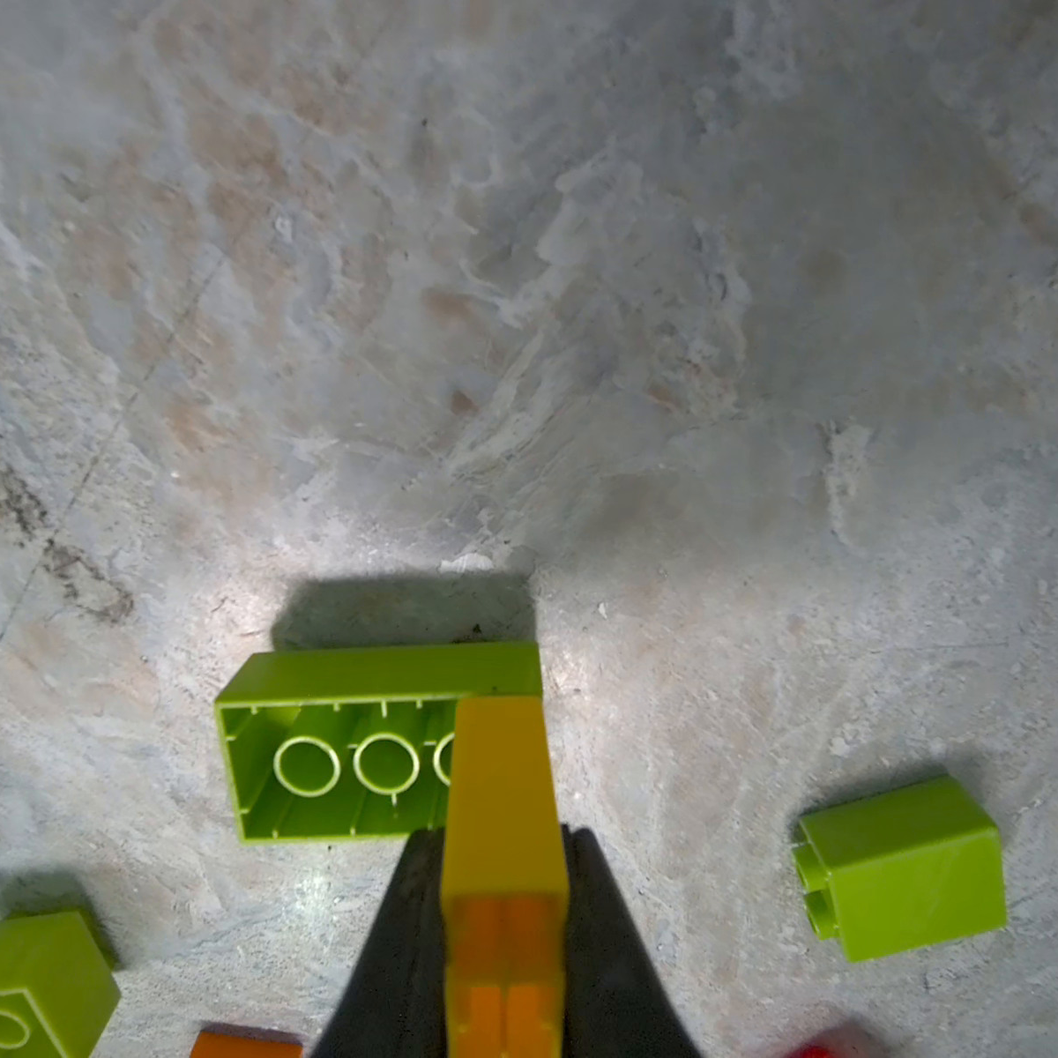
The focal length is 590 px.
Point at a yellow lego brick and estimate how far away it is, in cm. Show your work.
Position in the image: (503, 857)
Edge pixels: (443, 877), (568, 877)
Apparent size = 568 − 443 = 125 px
True size ≈ 1.5 cm
Depth = focal length × true size / apparent size = 590 × 1.5 / 125 = 7.1 cm
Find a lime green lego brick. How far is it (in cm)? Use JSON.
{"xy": [897, 857], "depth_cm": 13.9}
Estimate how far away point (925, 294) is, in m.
0.113
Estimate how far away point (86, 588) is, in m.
0.130
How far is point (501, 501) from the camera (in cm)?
12.5
